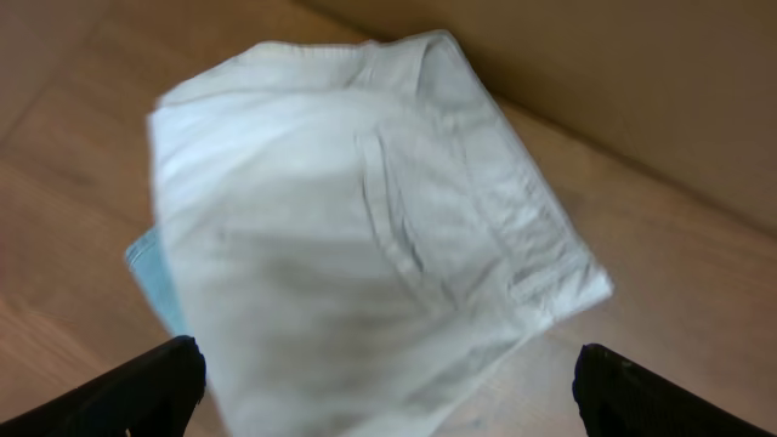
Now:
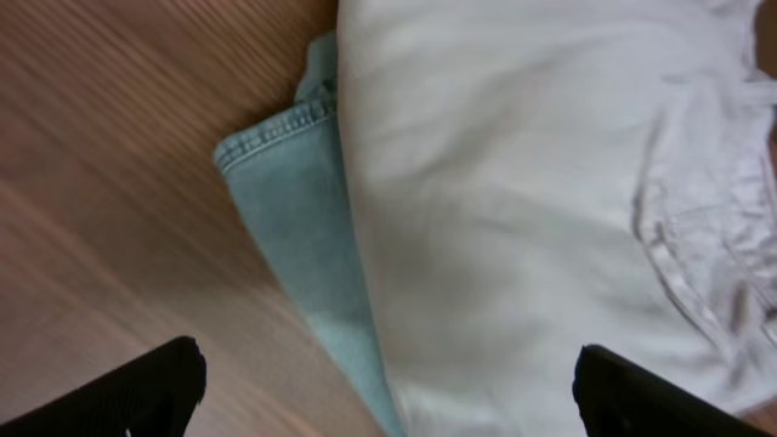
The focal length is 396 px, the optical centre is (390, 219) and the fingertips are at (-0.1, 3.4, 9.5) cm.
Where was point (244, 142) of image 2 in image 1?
[136, 247]
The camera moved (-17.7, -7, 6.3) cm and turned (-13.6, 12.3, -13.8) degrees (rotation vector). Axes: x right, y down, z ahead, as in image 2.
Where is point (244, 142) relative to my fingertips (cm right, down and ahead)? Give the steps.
Match in image 1: (136, 247)
Lens distortion: small
Without the rotation = (136, 247) rotated by (13.6, -12.3, 13.8) degrees = (-4, 61)
Parallax in x = -4 - 244 = -248 px
Pixels from centre = -4 - 390 = -394 px
Depth = (focal length * move right - pixels from centre * move ahead) / parallax = (396 * (-17.7) - (-394) * 6.3) / (-248) = (-7009.2 - (-2482.2)) / (-248) = -4527 / (-248) = 18.3 cm
Right of the camera = (x - centre x) * depth / focal length = (244 - 390) * 18.3 / 396 = -6.7 cm
Down from the camera = (y - centre y) * depth / focal length = (142 - 219) * 18.3 / 396 = -3.6 cm
Offset = (right, down, depth) - fingertips = (-6.7, -3.6, 18.3) - (-0.1, 3.4, 9.5) = (-6.6, -7.0, 8.8) cm
Between the fingers? no
